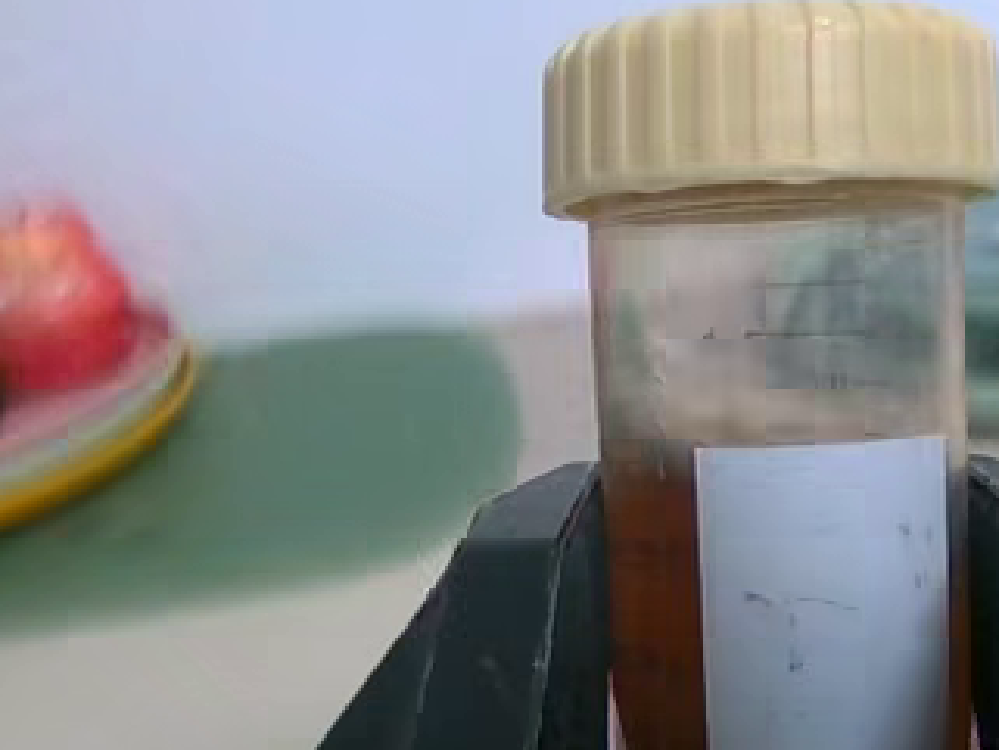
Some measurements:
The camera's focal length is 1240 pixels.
How wide is the cream cap from the gripper's point of view?
A) 1.1 centimetres
B) 2.5 centimetres
C) 12.0 centimetres
D) 5.5 centimetres
Answer: A) 1.1 centimetres
Estimate how far from the lens the cream cap is.
A) 7.9 centimetres
B) 4.1 centimetres
C) 15.3 centimetres
Answer: A) 7.9 centimetres
Measure longest side of the cream cap.
A) 2.1 centimetres
B) 3.2 centimetres
Answer: B) 3.2 centimetres
